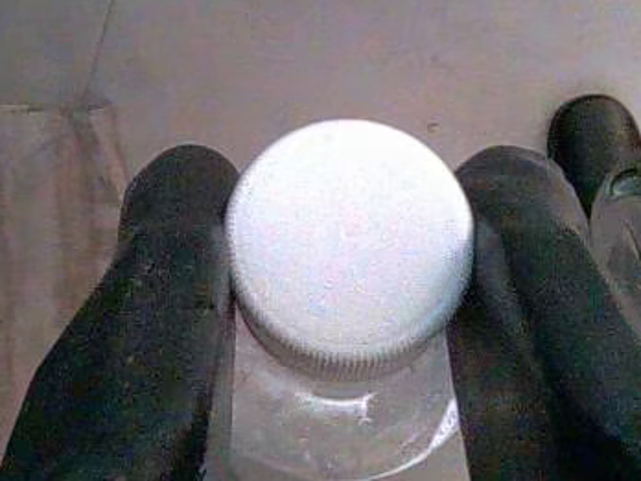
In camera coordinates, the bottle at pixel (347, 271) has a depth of 8.4 centimetres.
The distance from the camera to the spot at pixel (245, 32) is 65.0 centimetres.
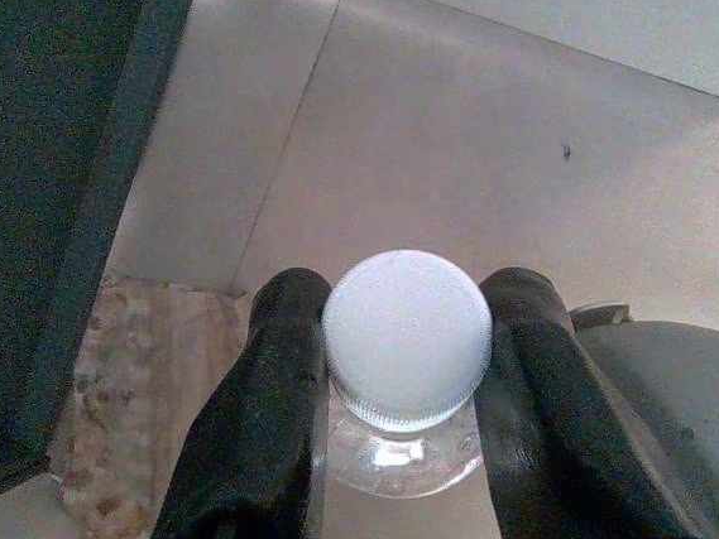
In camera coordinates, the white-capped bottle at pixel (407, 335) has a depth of 8.2 centimetres.
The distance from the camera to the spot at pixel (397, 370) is 8.1 centimetres.
